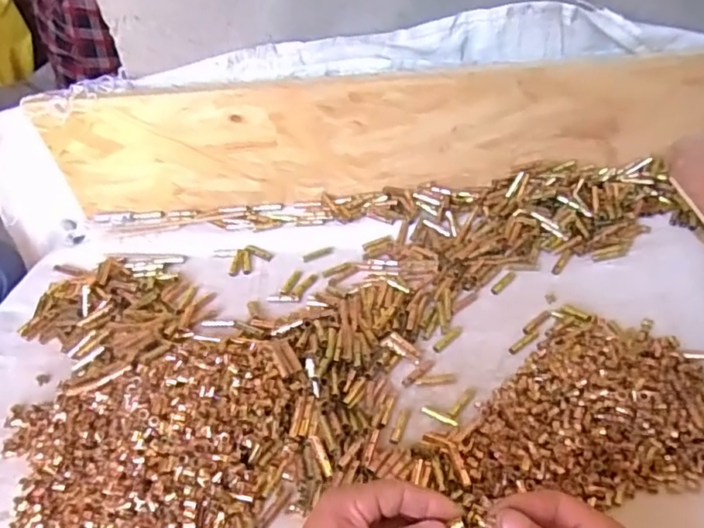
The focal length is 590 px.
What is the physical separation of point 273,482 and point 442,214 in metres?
0.415

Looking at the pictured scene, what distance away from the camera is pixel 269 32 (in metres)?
0.709

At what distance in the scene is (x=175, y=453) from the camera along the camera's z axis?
1.766ft

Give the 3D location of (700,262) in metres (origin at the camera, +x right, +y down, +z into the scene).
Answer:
(0.405, -0.002, 0.668)

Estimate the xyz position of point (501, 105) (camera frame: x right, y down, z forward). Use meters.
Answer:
(0.186, -0.197, 0.724)

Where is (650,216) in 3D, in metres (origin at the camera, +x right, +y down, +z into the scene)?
(0.379, -0.060, 0.732)

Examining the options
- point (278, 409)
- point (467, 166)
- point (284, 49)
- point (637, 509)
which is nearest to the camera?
point (637, 509)

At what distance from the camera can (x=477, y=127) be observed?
0.746 m

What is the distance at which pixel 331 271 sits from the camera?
758 millimetres

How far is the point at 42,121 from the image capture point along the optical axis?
2.464ft

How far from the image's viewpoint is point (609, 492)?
0.493 meters

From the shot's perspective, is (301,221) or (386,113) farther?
(301,221)

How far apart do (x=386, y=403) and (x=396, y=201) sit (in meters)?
0.317

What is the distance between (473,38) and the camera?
0.704 meters

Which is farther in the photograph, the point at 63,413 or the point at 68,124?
the point at 68,124

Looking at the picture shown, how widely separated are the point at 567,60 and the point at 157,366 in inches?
22.78

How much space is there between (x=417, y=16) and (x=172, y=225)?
43.6cm

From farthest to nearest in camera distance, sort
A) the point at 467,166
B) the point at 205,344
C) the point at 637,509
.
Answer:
the point at 467,166 → the point at 205,344 → the point at 637,509

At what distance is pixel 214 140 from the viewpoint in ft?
2.517

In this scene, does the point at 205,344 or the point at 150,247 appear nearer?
the point at 205,344

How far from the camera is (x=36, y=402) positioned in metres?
0.646

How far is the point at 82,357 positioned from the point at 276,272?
0.816 feet

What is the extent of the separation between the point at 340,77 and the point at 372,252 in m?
0.224
